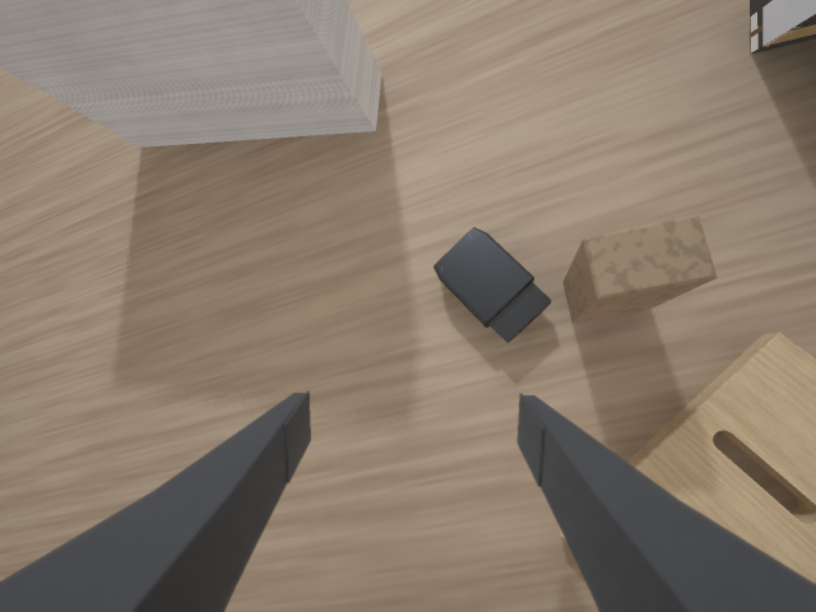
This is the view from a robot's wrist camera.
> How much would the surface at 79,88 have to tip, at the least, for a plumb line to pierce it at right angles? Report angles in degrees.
90
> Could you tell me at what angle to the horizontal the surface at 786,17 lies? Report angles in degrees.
90
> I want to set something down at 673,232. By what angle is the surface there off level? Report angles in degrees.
0
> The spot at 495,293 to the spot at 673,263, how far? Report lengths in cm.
7
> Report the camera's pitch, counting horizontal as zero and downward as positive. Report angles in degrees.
72
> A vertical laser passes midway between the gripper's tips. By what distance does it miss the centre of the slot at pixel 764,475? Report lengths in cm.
11
